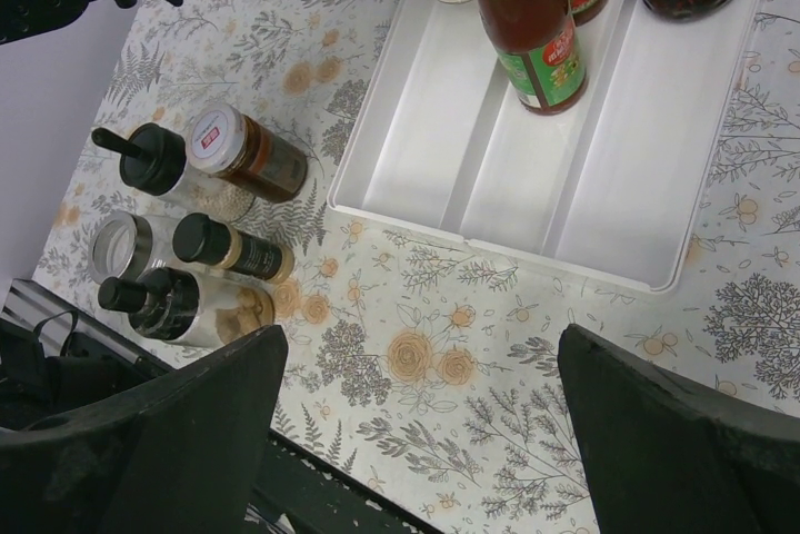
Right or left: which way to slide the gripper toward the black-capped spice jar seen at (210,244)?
Left, I think.
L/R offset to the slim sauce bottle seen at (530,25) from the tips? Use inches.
From here, 2.5 in right.
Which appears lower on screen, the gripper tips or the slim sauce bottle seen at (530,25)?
The gripper tips are lower in the photo.
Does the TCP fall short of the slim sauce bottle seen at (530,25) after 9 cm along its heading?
Yes.
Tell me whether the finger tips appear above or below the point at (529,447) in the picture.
In the picture, the finger tips are above the point at (529,447).
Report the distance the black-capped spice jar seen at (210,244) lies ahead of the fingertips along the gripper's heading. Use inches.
7.0 in in the pointing direction.
